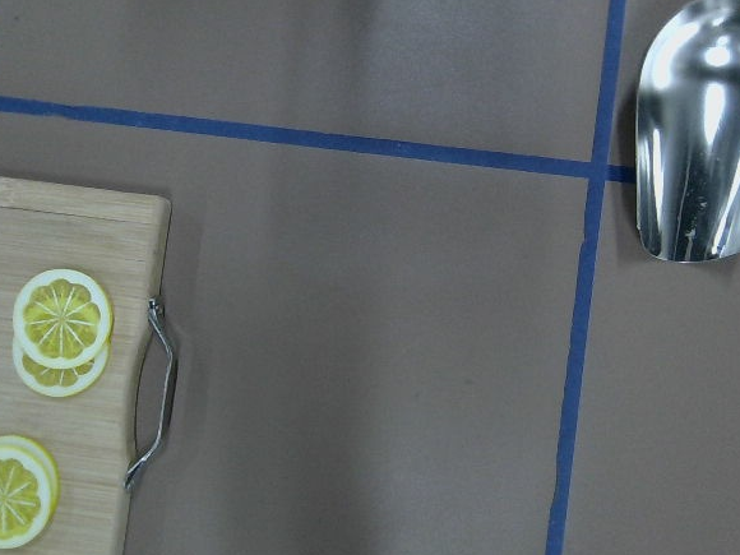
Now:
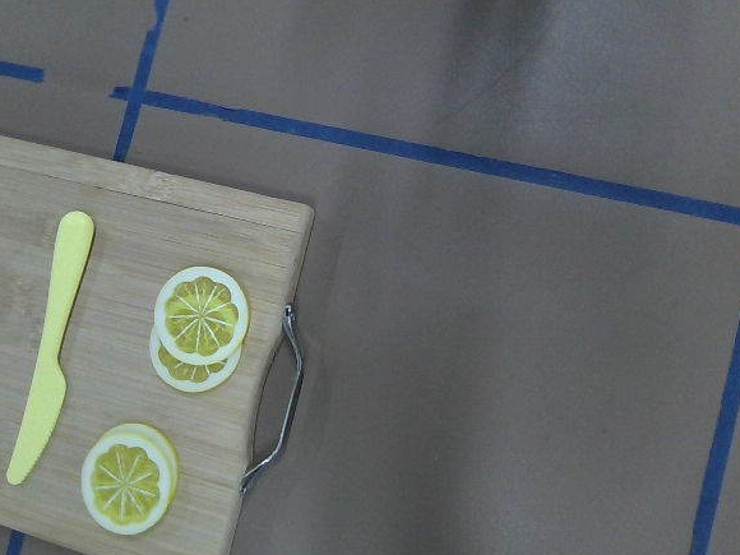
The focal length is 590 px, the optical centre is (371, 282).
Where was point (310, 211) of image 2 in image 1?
[165, 202]
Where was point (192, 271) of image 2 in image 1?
[47, 274]
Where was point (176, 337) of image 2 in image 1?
[39, 343]
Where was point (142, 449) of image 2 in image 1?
[16, 461]
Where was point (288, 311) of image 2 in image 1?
[153, 304]
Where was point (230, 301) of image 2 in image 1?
[90, 301]
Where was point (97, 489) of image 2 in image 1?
out of view
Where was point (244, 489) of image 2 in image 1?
[128, 485]
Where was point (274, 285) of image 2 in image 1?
[135, 279]
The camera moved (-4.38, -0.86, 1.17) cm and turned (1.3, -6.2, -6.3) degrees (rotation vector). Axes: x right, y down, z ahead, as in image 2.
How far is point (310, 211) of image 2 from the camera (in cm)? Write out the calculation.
In image 1: (165, 202)
Lens distortion: small
Corrected for the turn = (165, 202) rotated by (-1.3, 6.2, 6.3) degrees = (244, 200)
Parallax in x = 244 − 310 = -66 px
Pixels from centre = 244 − 371 = -127 px
Depth = (focal length × move right − pixels from centre × move ahead) / parallax = (590 × (-4.38) − (-127) × 1.17) / (-66) = (-2584.2 − (-148.59)) / (-66) = -2435.61 / (-66) = 36.9 cm
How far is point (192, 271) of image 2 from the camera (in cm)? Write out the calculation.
In image 1: (47, 274)
Lens distortion: small
Corrected for the turn = (47, 274) rotated by (-1.3, 6.2, 6.3) degrees = (128, 257)
Parallax in x = 128 − 192 = -64 px
Pixels from centre = 128 − 371 = -243 px
Depth = (focal length × move right − pixels from centre × move ahead) / parallax = (590 × (-4.38) − (-243) × 1.17) / (-64) = (-2584.2 − (-284.31)) / (-64) = -2299.89 / (-64) = 35.9 cm
